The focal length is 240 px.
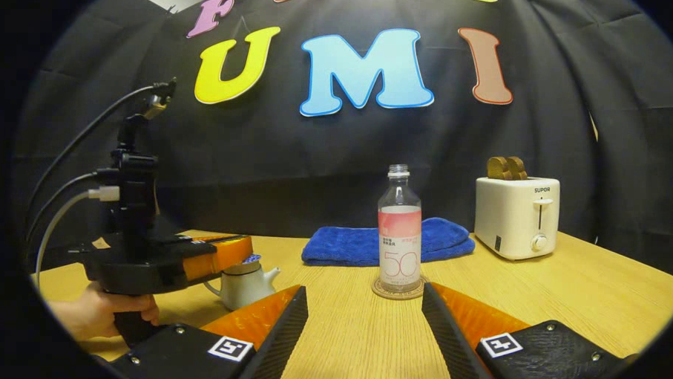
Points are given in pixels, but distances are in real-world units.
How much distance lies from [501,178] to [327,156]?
1.402 feet

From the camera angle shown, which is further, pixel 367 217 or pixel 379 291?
pixel 367 217

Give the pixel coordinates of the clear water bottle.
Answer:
(399, 233)

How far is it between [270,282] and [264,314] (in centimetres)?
20.4

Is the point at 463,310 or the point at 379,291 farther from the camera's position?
the point at 379,291

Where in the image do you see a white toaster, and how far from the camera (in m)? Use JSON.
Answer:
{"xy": [516, 218], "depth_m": 0.315}

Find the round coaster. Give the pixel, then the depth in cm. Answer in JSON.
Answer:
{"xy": [398, 290], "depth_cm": 30.0}

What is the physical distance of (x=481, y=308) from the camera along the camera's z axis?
9.3 centimetres

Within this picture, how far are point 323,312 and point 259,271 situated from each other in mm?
104

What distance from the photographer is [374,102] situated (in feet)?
1.915

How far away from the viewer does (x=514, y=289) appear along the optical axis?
0.241 meters

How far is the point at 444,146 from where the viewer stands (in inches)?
22.06

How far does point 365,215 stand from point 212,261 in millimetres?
451

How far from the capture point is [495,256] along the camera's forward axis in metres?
0.373

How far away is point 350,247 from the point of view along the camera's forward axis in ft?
1.519

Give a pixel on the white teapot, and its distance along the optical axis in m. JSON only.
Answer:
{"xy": [248, 285], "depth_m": 0.264}

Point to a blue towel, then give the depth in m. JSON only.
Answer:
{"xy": [360, 245], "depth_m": 0.465}

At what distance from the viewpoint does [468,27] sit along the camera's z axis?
0.515 m

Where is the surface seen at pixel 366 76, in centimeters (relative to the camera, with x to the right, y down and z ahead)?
(7.5, -35.4, 58.3)

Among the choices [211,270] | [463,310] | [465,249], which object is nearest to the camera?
[463,310]

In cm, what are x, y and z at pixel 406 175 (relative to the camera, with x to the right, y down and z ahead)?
(9.1, -2.0, 29.9)

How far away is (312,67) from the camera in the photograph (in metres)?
0.606
